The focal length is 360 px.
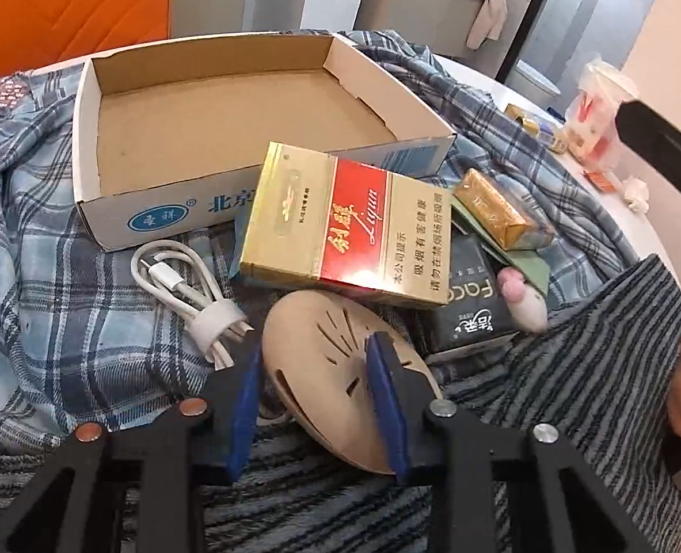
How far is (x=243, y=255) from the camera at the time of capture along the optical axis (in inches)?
4.77

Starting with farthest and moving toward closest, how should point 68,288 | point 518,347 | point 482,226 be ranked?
point 482,226
point 518,347
point 68,288

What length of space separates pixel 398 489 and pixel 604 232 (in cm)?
30.3

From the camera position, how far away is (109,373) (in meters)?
0.12

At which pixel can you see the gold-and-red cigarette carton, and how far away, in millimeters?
(343, 225), 134 millimeters

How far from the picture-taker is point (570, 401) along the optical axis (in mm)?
135

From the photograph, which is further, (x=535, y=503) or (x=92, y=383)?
(x=92, y=383)

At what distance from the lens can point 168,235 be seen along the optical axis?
0.17 m

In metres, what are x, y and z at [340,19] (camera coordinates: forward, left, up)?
(1.087, -0.020, 0.973)

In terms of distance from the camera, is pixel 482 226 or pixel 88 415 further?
pixel 482 226

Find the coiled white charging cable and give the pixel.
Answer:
(188,286)

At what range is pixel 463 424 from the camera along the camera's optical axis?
0.239 feet

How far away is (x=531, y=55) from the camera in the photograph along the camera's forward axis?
2529 millimetres

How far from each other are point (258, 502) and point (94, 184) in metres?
0.18

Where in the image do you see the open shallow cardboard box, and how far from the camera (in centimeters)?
(223, 119), 24.2 centimeters

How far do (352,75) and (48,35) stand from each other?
0.44 meters

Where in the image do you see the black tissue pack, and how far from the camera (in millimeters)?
(470, 309), 166 millimeters

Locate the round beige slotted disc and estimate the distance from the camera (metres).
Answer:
(332, 355), 0.113 metres

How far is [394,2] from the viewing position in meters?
1.10

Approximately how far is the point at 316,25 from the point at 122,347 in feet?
4.40

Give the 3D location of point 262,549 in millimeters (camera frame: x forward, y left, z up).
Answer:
(77, 20, -78)

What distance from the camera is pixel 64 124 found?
203 millimetres
